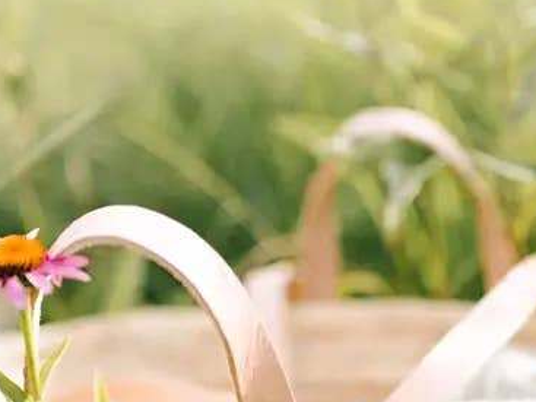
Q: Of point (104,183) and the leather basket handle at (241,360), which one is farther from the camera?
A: That would be point (104,183).
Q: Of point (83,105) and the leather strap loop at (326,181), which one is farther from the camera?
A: That would be point (83,105).
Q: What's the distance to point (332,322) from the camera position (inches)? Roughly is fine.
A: 53 in, roughly.
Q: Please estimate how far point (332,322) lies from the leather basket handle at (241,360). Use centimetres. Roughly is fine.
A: Best guess: 42 cm.
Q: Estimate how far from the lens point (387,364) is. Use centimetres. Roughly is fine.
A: 134 cm.
